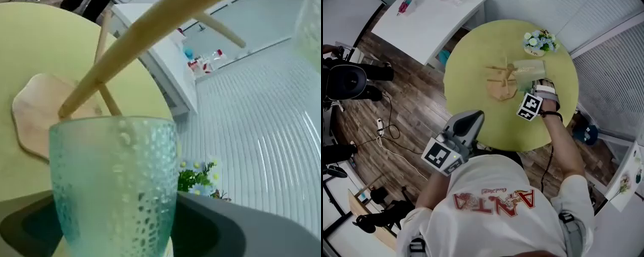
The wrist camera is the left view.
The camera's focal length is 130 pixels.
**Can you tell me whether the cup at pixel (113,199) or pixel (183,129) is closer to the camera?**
The cup at pixel (113,199)

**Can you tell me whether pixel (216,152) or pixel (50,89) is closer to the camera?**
Pixel (50,89)

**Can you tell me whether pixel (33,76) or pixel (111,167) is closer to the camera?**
Pixel (111,167)

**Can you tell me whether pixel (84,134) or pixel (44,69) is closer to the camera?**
Pixel (84,134)

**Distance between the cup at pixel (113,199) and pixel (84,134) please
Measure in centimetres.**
About 3.3 centimetres

